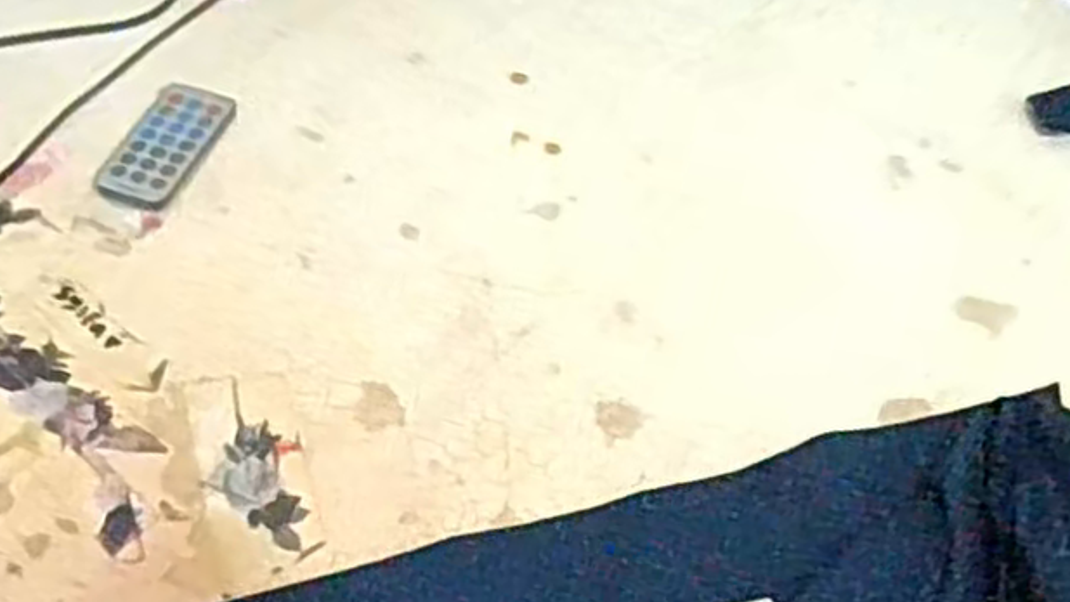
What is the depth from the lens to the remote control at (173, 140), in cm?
58.3
